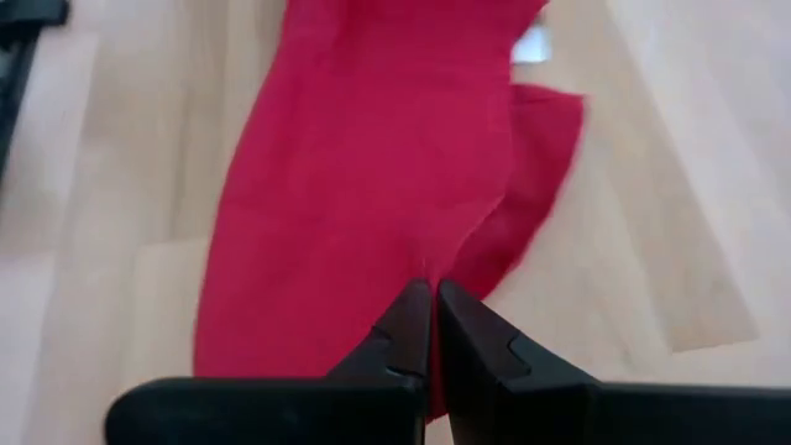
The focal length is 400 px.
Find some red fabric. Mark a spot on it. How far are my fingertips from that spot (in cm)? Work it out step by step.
Where the fingertips would meet: pixel (435, 293), depth ≈ 10.9 cm
Red fabric: pixel (399, 167), depth ≈ 22.3 cm
Forward = object depth − fingertip depth = 22.3 − 10.9 = 11.4 cm
Right of the fingertips ≈ -0.9 cm
Down from the fingertips ≈ -5.0 cm
Total distance = √(forward² + right² + down²) = √(11.4² + (-0.9)² + (-5.0)²) = 12.5 cm
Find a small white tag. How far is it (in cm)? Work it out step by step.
Pixel: (532, 51)
Edges: (516, 44), (549, 42)
Apparent size = √((549 − 516)² + (44 − 42)²) = 33 px
True size ≈ 2.3 cm
Depth = focal length × true size / apparent size = 400 × 2.3 / 33 = 27.9 cm
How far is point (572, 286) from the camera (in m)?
0.21
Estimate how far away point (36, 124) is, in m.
0.26
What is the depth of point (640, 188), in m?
0.23
